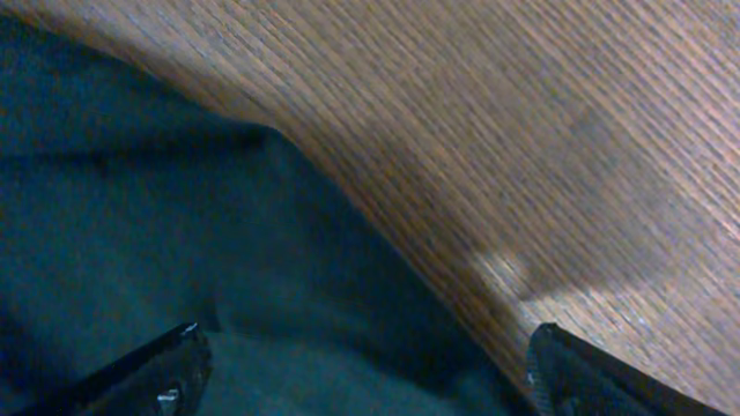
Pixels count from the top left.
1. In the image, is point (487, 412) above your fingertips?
no
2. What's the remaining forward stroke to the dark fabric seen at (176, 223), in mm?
32 mm
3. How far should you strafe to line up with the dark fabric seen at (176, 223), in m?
0.059 m to the left
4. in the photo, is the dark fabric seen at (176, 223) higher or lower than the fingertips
higher
